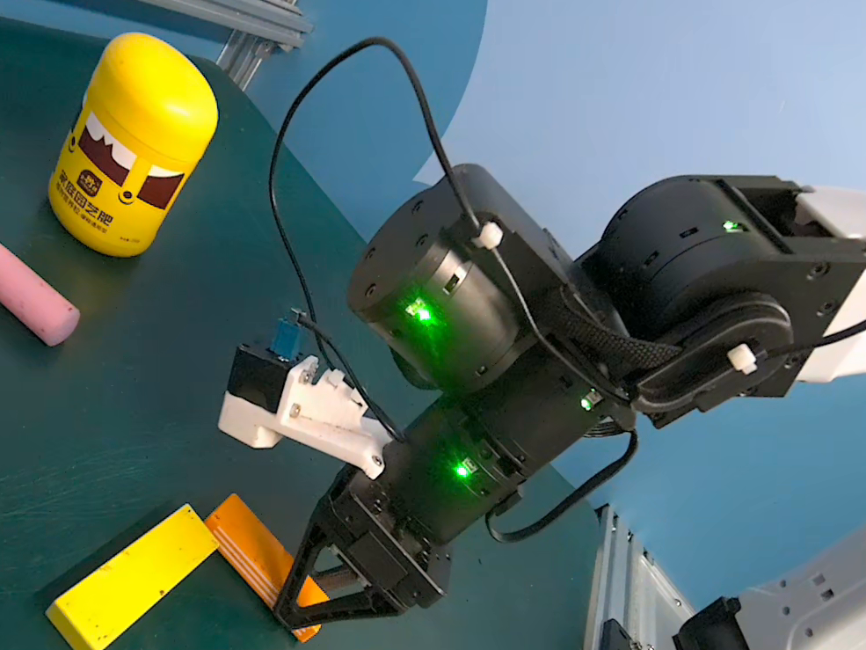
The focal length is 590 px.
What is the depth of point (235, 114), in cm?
61.9
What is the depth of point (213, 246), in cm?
47.2
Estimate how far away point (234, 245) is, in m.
0.491
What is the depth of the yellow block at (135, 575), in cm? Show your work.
Actual size ≈ 8.1 cm
Edges: (64, 638), (199, 520)
Apparent size = sqrt((199 - 64)^2 + (638 - 520)^2) = 179 px
Depth = focal length * actual size / apparent size = 590 * 8.1 / 179 = 26.7 cm
